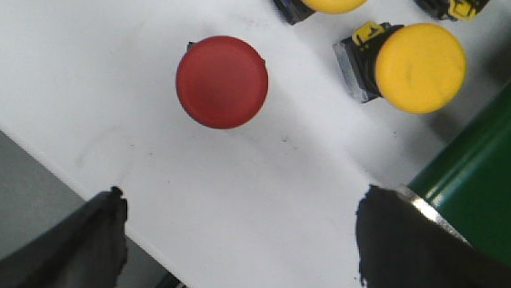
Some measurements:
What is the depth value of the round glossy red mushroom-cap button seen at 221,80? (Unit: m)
Estimated at 0.183 m.
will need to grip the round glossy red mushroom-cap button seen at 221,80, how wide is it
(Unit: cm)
Best guess: 3.8 cm.
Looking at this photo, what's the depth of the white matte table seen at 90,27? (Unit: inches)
It's about 9.7 in away.
